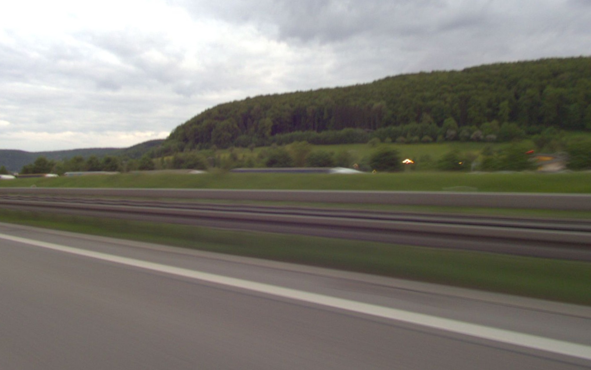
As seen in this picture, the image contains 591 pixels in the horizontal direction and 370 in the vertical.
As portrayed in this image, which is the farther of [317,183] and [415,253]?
[317,183]

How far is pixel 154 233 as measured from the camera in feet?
34.5

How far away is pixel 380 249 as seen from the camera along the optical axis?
736cm

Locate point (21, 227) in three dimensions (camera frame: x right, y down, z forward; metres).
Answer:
(-8.68, 1.32, 12.96)

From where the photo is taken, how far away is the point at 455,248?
19.7 feet

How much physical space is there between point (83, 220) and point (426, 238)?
9.68m

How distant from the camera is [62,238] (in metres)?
10.9

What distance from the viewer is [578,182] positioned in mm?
24730

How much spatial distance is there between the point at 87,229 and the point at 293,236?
6.79 meters

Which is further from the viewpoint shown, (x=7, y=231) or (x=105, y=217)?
(x=7, y=231)

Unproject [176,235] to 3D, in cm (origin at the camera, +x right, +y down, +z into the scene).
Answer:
(-274, 112, 979)

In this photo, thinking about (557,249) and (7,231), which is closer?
(557,249)

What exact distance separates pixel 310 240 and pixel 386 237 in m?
2.48

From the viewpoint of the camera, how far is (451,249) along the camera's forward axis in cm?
602

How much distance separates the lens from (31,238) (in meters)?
11.1

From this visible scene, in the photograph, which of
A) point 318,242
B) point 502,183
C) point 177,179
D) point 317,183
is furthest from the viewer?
point 177,179

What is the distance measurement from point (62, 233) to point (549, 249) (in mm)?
10950

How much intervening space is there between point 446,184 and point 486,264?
22.6 m

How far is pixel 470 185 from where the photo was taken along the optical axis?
89.0ft

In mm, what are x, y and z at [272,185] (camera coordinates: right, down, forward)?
(-1867, 68, 34803)

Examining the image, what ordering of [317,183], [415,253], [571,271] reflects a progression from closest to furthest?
[571,271]
[415,253]
[317,183]

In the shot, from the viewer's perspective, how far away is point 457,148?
2939 inches

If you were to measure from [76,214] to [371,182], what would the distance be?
22.3 metres
